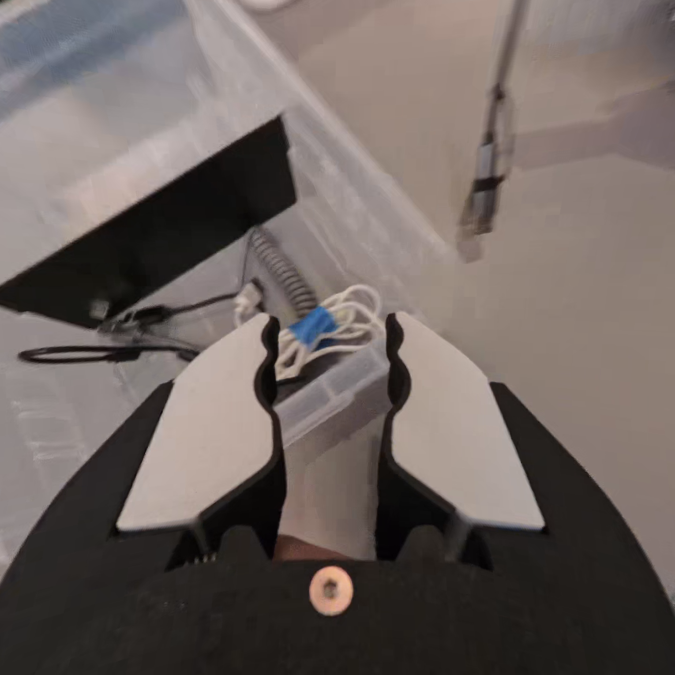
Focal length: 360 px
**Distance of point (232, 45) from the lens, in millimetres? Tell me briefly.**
Approximately 216 millimeters.

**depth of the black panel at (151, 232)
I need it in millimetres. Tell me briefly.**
Somewhere near 218 millimeters.

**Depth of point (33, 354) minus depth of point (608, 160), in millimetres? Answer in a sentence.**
I'd say -78 millimeters.

